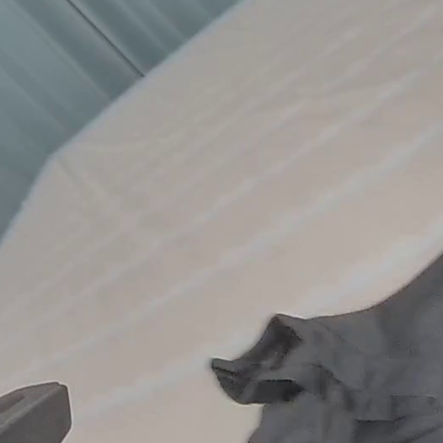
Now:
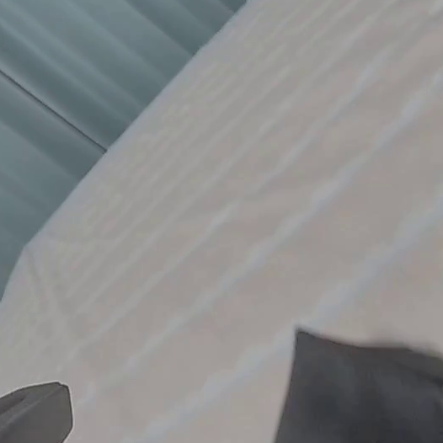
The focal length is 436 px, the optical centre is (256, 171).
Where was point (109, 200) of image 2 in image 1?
[159, 109]
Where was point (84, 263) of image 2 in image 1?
[135, 158]
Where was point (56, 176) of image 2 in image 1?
[91, 93]
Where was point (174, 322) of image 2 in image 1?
[246, 185]
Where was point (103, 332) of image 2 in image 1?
[165, 203]
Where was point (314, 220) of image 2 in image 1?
[380, 108]
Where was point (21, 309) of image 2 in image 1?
[57, 202]
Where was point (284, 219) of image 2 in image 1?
[353, 109]
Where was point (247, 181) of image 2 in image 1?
[315, 86]
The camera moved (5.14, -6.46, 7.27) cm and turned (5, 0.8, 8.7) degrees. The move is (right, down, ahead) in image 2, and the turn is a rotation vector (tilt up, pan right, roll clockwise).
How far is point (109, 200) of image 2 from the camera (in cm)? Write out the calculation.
In image 1: (159, 109)
Lens distortion: too large to triangulate
Depth by eye ≈ 72.3 cm
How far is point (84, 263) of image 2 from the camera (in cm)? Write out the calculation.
In image 1: (135, 158)
Lens distortion: too large to triangulate
Depth by eye ≈ 60.0 cm
